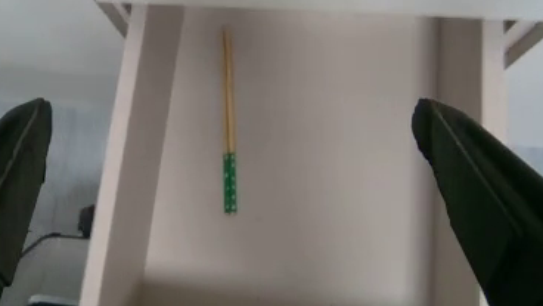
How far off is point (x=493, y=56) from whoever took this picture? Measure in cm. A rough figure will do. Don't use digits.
forty-nine centimetres
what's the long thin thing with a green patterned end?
it's a pair of wooden chopsticks.
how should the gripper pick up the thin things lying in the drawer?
gently, across the middle
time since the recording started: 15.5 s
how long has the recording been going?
15.5 seconds
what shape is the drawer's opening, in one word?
rectangular
